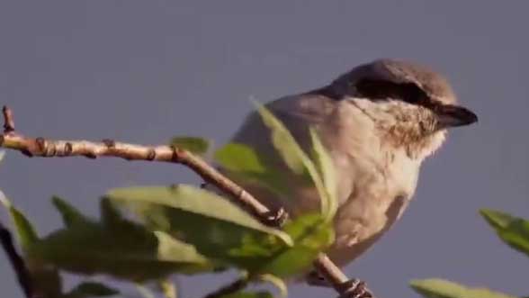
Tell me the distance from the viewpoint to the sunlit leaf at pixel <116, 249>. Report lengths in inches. About 22.2 inches from the camera.
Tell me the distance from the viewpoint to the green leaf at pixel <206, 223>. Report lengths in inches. About 22.4 inches from the camera.
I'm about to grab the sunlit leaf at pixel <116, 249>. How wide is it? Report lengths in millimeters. I'd estimate 21 millimeters.
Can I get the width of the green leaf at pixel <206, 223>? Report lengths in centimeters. That'd be about 1.9 centimeters.
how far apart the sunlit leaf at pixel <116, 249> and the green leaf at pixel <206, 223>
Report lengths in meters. Just about 0.029 meters.
